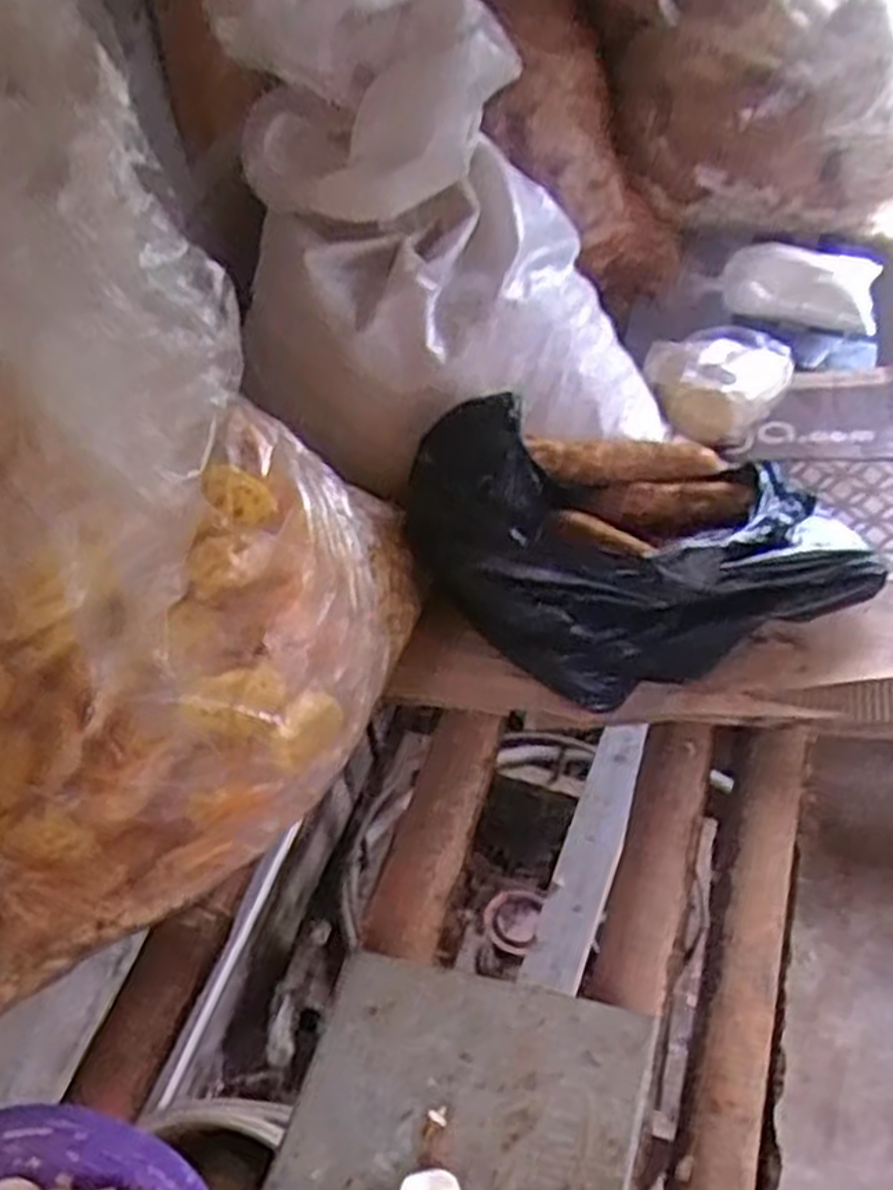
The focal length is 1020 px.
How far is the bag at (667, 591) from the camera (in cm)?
81.4
